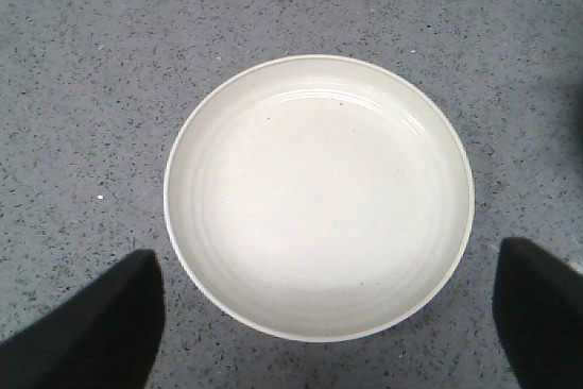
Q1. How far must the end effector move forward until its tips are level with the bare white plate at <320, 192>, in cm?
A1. 21.1cm

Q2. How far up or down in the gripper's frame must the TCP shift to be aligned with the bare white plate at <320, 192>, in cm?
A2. down: 8.4cm

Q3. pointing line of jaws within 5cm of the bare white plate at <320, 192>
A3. no

